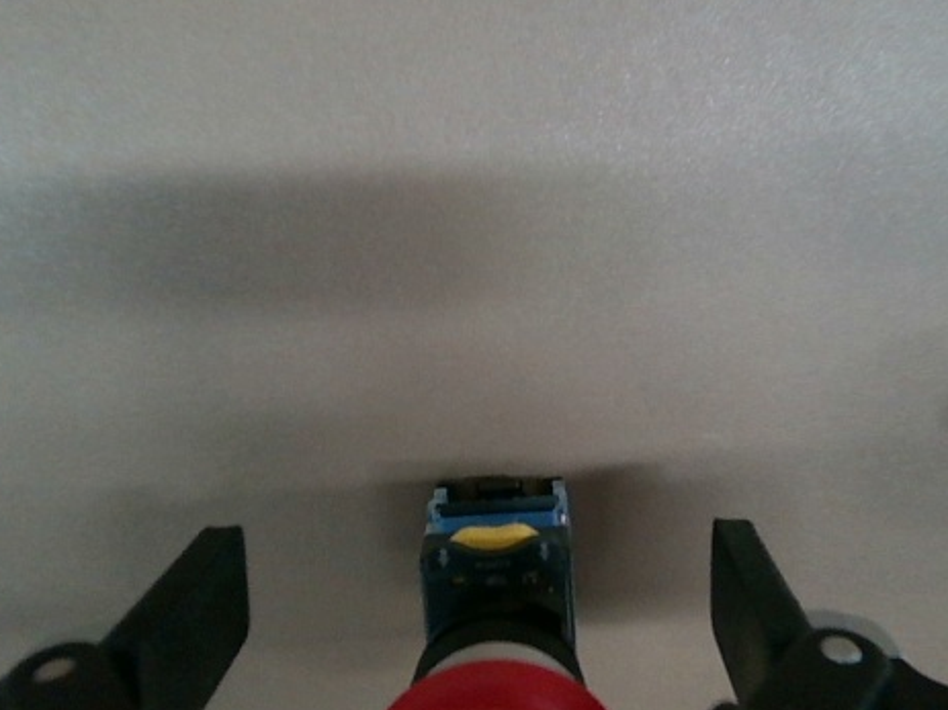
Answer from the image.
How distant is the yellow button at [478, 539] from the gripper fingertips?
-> 1.6 cm.
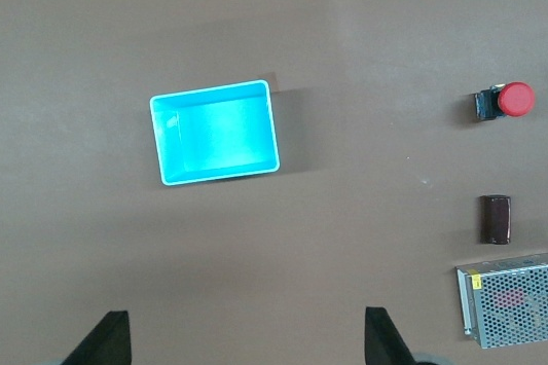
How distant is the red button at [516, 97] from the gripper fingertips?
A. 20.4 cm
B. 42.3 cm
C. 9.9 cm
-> B.
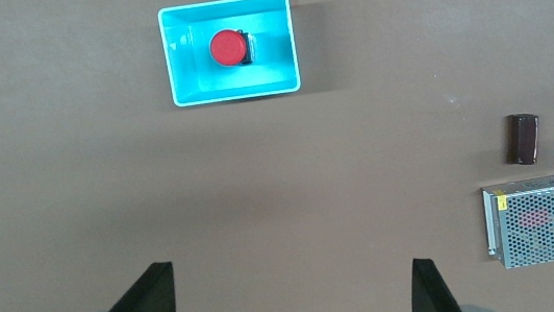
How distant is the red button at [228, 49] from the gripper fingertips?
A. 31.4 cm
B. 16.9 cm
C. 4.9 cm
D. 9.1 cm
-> A.
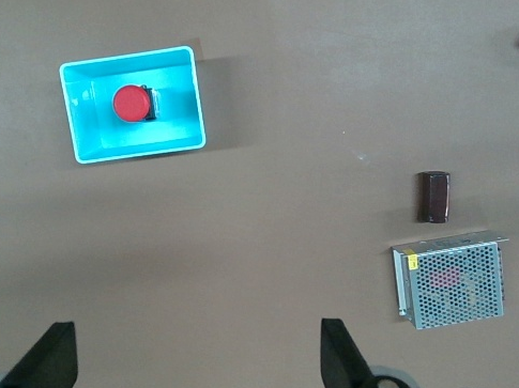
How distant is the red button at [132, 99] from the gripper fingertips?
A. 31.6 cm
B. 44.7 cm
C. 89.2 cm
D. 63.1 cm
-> A.
